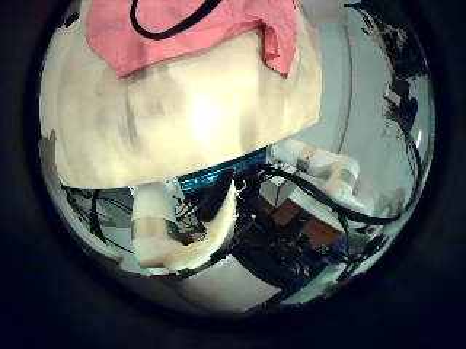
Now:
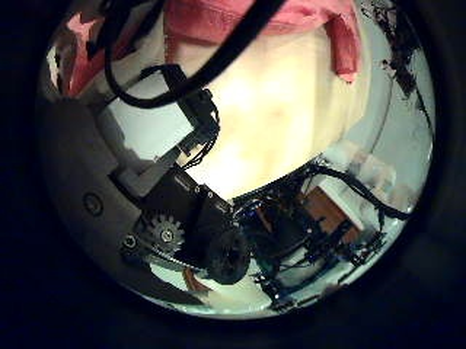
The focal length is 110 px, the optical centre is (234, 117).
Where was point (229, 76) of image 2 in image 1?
[169, 70]
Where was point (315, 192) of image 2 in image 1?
[286, 204]
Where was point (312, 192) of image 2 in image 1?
[283, 204]
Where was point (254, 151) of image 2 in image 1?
[186, 127]
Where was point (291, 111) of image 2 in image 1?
[216, 99]
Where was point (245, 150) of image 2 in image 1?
[179, 124]
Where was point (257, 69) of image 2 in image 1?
[186, 68]
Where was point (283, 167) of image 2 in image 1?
[219, 152]
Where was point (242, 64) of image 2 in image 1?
[177, 65]
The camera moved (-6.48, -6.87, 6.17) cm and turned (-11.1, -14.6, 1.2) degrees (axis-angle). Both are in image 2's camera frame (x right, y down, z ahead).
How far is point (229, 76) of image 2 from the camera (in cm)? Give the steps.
Match in image 1: (169, 70)
Lens distortion: too large to triangulate
Depth by eye: about 10.2 cm
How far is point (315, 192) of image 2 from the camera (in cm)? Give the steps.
Match in image 1: (286, 204)
Lens distortion: too large to triangulate
Depth by eye: about 103.7 cm
